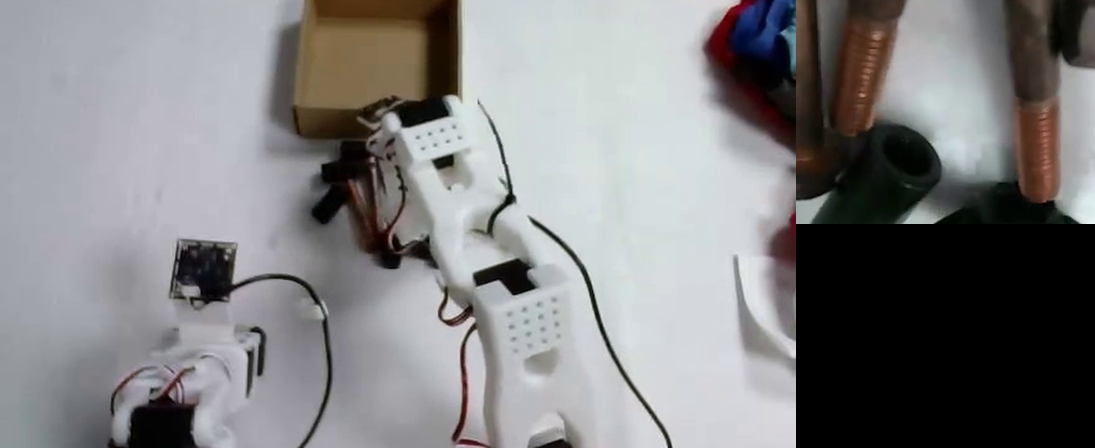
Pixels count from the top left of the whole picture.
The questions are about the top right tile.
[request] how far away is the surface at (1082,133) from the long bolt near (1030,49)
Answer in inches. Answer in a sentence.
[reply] The straight-line distance between the long bolt near (1030,49) and the surface at (1082,133) is 1.1 in.
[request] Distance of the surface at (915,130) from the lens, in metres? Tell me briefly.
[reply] The surface at (915,130) sits 0.118 m from the camera.
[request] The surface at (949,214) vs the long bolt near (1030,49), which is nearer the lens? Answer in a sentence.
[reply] Between the surface at (949,214) and the long bolt near (1030,49), the one that comes first in depth is the long bolt near (1030,49).
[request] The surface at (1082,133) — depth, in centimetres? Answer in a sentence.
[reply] Relative to the camera, the surface at (1082,133) sits at a depth of 10.8 cm.
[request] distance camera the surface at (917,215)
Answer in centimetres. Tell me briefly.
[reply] The surface at (917,215) is at a depth of 13.6 cm.
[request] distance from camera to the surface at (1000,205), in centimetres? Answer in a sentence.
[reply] The camera sees the surface at (1000,205) at a depth of 11.6 cm.
